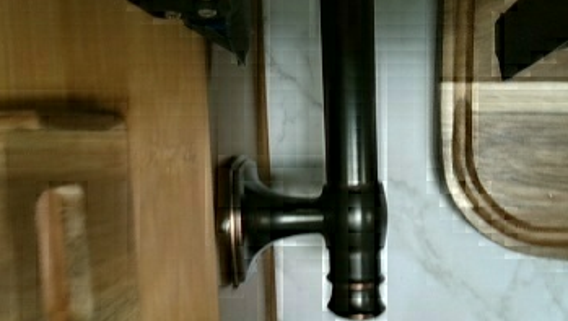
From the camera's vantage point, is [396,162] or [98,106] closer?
[98,106]

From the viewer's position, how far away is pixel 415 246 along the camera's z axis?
28.4 centimetres

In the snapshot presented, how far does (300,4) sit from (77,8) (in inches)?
5.60

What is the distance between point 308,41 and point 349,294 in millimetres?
143

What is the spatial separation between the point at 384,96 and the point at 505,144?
66mm

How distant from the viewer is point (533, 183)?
0.848 feet

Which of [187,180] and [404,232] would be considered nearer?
[187,180]

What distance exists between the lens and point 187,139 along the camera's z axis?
16.3cm

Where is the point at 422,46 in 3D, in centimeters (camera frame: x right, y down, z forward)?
(7.4, -6.1, 27.3)

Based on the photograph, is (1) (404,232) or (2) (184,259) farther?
(1) (404,232)

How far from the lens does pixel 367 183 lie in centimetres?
20.2

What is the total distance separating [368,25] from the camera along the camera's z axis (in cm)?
20.0

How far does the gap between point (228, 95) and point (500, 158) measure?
0.484 ft

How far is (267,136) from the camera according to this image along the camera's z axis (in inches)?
11.15

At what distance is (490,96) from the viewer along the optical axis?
25.8cm

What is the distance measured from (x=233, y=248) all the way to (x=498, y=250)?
164 mm

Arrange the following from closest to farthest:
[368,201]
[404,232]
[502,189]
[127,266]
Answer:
[127,266], [368,201], [502,189], [404,232]

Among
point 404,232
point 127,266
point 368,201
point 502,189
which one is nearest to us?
point 127,266

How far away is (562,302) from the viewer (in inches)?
10.87

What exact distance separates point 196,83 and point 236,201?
51mm

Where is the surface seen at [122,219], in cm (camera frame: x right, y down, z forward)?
(-5.2, 1.9, 16.1)

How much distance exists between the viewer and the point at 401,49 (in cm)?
27.5

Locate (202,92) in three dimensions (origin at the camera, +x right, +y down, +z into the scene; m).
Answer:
(-0.026, -0.022, 0.162)
